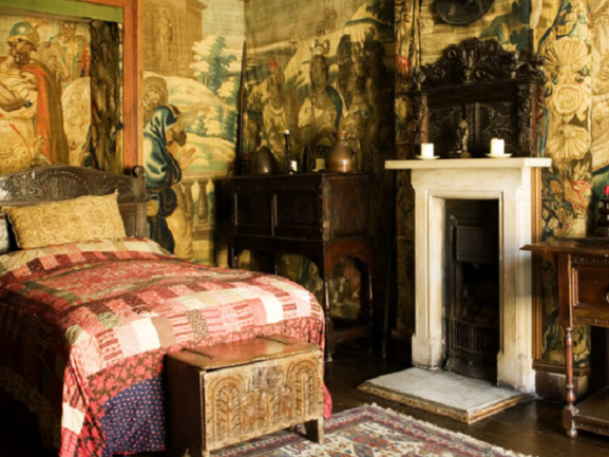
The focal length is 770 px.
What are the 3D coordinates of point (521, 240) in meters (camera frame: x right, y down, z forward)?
(1.25, 0.07, 4.29)

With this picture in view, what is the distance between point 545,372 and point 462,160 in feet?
4.31

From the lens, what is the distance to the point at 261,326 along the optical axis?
3.99m

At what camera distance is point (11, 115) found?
6046 millimetres

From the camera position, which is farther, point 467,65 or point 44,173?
point 44,173

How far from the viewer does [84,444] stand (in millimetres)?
3419

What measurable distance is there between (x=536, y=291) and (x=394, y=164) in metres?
1.24

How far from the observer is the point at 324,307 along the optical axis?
5439 mm

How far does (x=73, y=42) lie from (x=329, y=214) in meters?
2.64

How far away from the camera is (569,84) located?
4.16m

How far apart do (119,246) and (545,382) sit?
2976 millimetres

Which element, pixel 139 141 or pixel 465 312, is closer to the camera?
pixel 465 312

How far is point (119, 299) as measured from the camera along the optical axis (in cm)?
388

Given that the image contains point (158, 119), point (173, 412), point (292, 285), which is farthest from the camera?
point (158, 119)

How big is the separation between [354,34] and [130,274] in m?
2.52

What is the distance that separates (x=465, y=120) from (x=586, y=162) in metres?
0.85

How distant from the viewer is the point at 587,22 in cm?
409

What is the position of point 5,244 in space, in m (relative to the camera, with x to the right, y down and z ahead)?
(-2.08, 0.11, 5.59)

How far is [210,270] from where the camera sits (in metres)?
4.73

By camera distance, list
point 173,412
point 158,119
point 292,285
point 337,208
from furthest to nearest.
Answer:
point 158,119 > point 337,208 > point 292,285 > point 173,412

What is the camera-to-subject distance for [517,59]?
4327 mm

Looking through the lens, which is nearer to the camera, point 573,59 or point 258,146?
point 573,59

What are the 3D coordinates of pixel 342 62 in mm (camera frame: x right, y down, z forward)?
(295, -1266, 5861)
